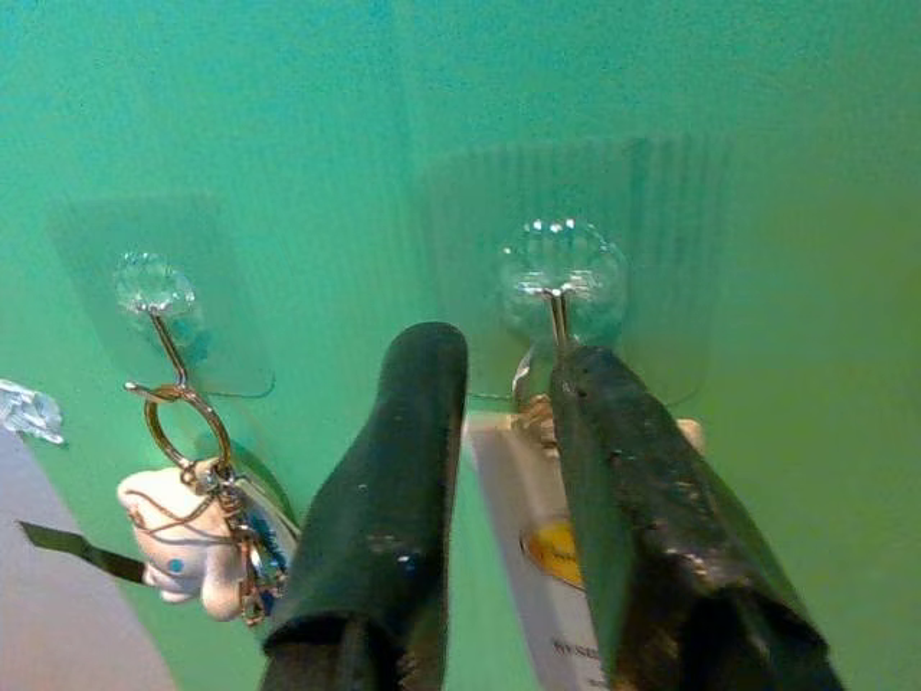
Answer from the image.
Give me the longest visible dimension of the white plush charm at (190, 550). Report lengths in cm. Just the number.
4
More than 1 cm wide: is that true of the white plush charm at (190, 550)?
yes
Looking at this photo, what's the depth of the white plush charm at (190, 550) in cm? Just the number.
16
